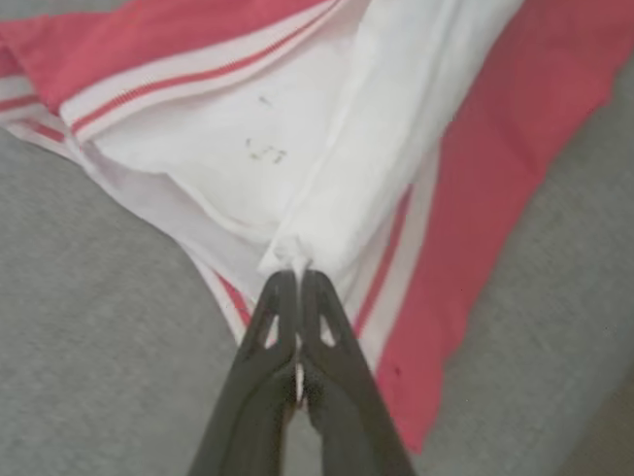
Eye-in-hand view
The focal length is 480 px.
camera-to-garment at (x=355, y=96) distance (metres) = 0.13
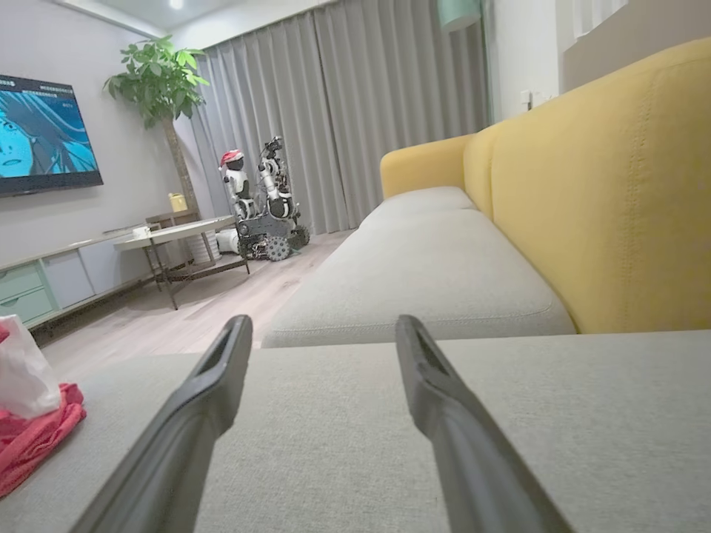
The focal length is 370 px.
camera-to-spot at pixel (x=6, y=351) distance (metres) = 0.35
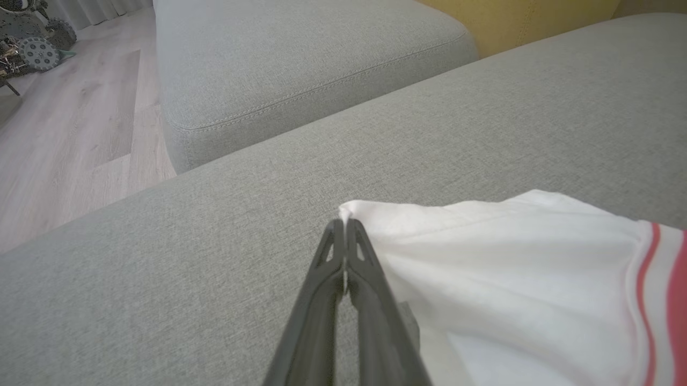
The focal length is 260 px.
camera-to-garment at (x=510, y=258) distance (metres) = 0.13
